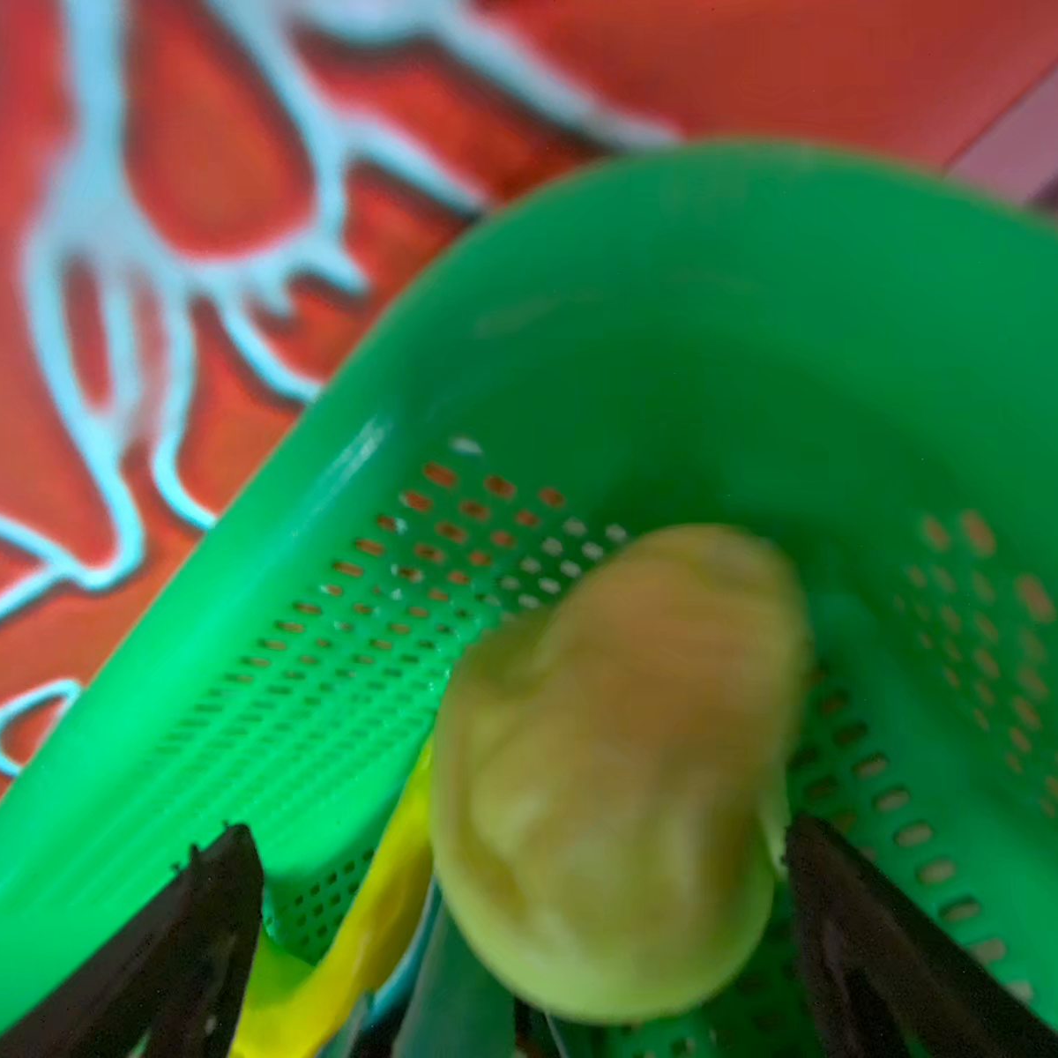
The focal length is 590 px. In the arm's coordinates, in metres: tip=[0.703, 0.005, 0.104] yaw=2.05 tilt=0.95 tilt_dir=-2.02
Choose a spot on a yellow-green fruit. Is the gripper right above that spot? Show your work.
Yellow-green fruit: at (590, 927)
Where the gripper would land: (529, 847)
Error right in the picture ≈ 0.008 m
Error up in the picture ≈ -0.011 m
Picture right, in the arm's axes = (cos(yaw), sin(yaw)) = (cos(2.05), sin(2.05)) = (-0.461, 0.887)
Picture up, in the arm's axes = (-sin(yaw), cos(yaw)) = (-0.887, -0.461)
Move = error right × picture right + error up × picture up = 0.008 × (-0.461, 0.887) + (-0.011) × (-0.887, -0.461) = (0.006, 0.012) m
New position = tip + move = (0.703, 0.005) + (0.006, 0.012) = (0.709, 0.017) m
Distance to move = √(0.006² + 0.012²) = 0.013 m
Lined up (within 0.02 m)? 0.013 < 0.02, so yes
